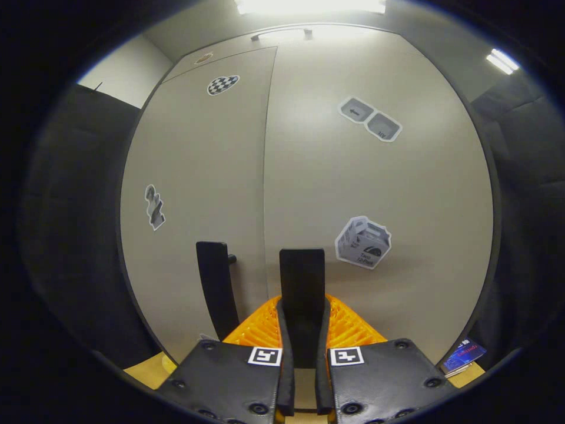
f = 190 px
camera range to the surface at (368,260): 13.8 centimetres.
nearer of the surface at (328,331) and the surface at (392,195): The surface at (328,331).
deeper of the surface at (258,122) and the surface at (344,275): The surface at (258,122).
